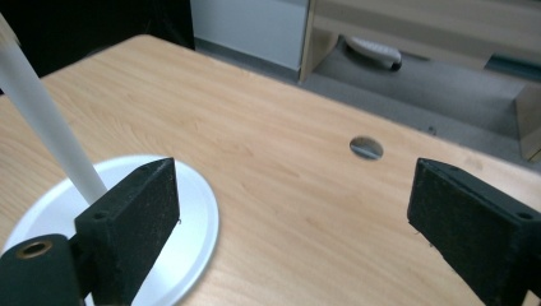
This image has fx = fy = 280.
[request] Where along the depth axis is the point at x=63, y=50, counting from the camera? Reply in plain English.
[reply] The camera sees the point at x=63, y=50 at a depth of 1.40 m.
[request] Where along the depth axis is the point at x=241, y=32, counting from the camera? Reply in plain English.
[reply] The camera sees the point at x=241, y=32 at a depth of 1.60 m.
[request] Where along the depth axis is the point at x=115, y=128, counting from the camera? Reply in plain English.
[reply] The camera sees the point at x=115, y=128 at a depth of 0.41 m.
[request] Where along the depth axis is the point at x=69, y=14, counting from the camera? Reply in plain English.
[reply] The camera sees the point at x=69, y=14 at a depth of 1.35 m.
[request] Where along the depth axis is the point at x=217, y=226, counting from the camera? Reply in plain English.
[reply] The camera sees the point at x=217, y=226 at a depth of 0.30 m.
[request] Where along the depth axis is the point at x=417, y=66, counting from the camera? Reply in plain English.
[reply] The camera sees the point at x=417, y=66 at a depth of 1.79 m.
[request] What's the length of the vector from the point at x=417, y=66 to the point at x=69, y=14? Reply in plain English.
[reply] The 3D distance between the point at x=417, y=66 and the point at x=69, y=14 comes to 2.00 m.
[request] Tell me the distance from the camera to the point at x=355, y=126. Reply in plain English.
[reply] Looking through the camera, the point at x=355, y=126 is about 0.44 m away.
